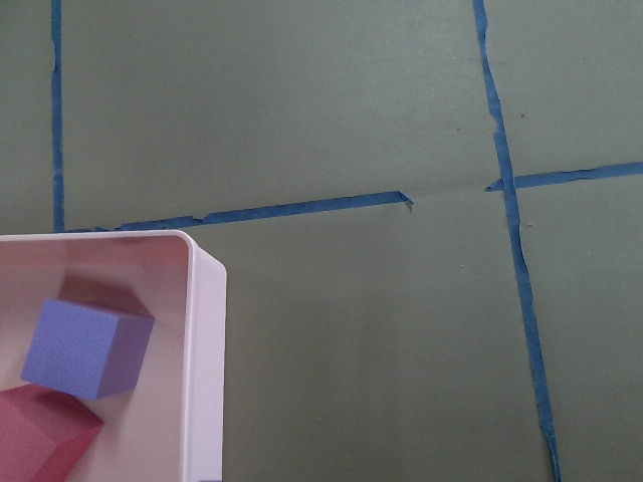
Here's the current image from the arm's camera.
<question>What's the extra depth of the point at x=72, y=153 beyond the point at x=503, y=437?
1) 7 cm 2) 27 cm 3) 14 cm</question>
<answer>1</answer>
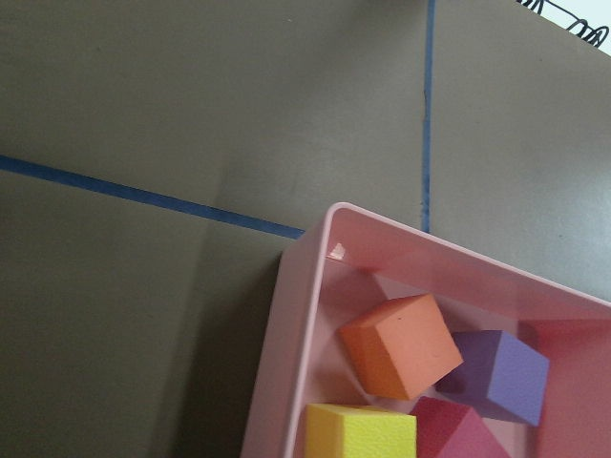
<question>What's the extra depth of the point at x=535, y=29 beyond the point at x=300, y=71?
1) 10 cm 2) 18 cm</question>
<answer>2</answer>
